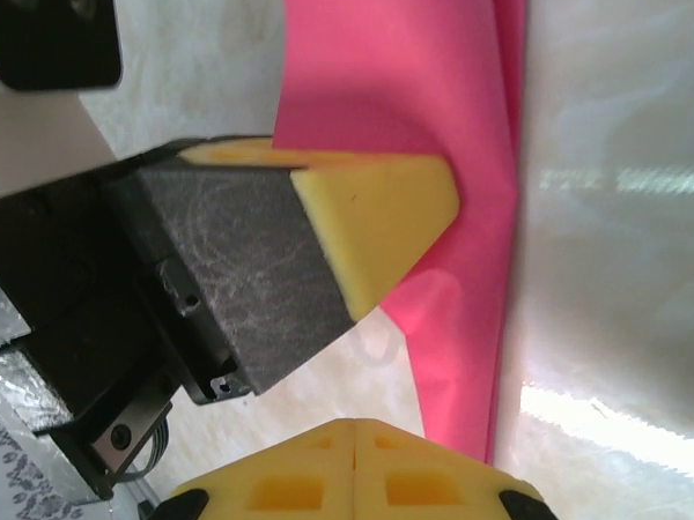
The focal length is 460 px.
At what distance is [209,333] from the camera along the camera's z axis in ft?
0.34

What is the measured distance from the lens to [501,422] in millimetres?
122

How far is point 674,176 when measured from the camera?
0.275 ft

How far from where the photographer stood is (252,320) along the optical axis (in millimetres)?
91

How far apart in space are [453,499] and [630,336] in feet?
0.18

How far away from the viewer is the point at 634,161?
88 mm

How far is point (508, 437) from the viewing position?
4.78 inches

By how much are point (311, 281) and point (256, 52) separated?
0.13 metres

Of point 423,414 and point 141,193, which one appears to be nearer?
point 141,193

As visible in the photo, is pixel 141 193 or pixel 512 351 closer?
pixel 141 193

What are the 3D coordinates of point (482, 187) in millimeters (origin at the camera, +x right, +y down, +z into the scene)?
(34, -18, 112)

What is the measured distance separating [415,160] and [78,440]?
0.09 meters

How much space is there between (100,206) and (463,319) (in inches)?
3.60

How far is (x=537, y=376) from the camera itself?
112mm

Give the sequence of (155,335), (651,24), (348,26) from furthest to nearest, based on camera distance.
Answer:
(348,26)
(155,335)
(651,24)

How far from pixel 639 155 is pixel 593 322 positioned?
37 mm

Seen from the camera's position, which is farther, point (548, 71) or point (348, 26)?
point (348, 26)

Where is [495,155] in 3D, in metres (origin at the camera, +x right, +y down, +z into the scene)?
(0.035, -0.025, 0.108)

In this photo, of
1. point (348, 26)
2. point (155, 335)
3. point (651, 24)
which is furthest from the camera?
point (348, 26)

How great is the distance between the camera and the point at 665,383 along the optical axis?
90 mm

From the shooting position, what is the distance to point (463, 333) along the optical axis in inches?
4.84

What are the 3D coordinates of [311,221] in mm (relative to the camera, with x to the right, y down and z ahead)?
(-7, -7, 86)

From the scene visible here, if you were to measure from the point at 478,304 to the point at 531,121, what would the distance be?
47mm
